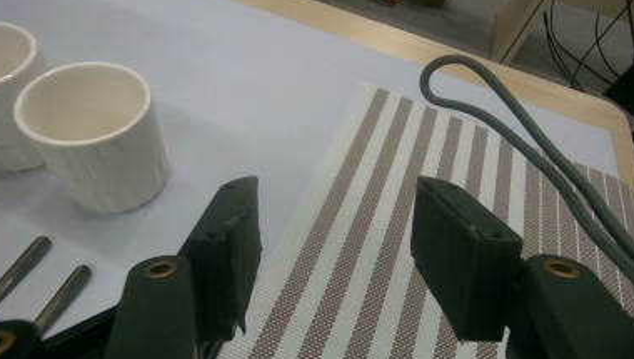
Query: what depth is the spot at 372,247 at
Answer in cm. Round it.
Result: 23
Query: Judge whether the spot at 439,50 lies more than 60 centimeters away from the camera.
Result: No.
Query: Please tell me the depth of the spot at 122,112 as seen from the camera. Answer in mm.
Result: 215
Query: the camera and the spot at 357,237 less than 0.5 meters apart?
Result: Yes.
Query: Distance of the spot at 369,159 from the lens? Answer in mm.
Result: 276
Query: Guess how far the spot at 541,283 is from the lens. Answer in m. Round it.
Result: 0.06
